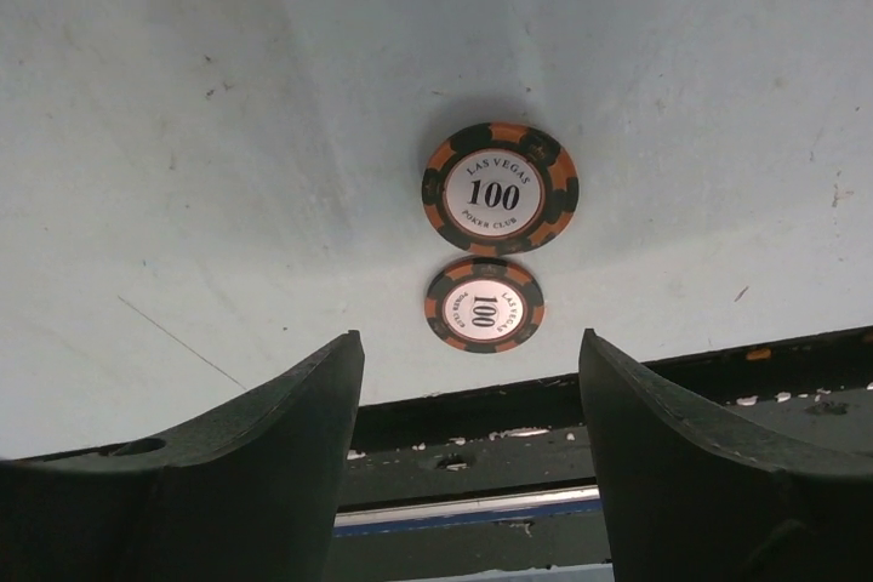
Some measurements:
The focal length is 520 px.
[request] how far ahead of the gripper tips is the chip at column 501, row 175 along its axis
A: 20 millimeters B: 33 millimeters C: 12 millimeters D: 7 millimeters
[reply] B
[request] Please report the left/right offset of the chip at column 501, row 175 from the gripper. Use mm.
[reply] 9 millimeters to the right
